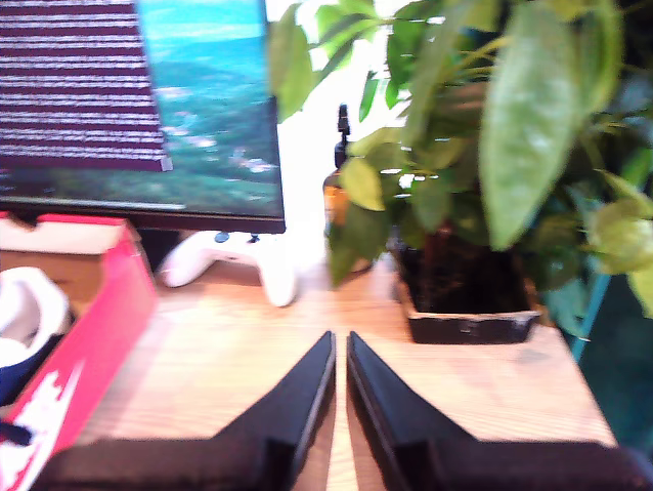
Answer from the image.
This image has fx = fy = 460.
pixel (x=199, y=221) depth: 43.6 cm
the potted plant seen at (x=470, y=204) range from camera: 39.2 cm
